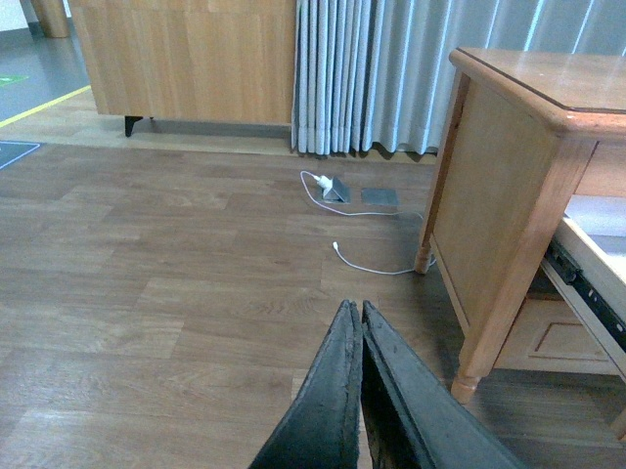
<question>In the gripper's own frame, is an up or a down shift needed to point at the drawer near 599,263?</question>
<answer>down</answer>
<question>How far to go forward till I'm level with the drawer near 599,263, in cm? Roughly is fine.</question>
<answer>25</answer>
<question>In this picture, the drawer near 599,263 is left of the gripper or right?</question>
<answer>right</answer>
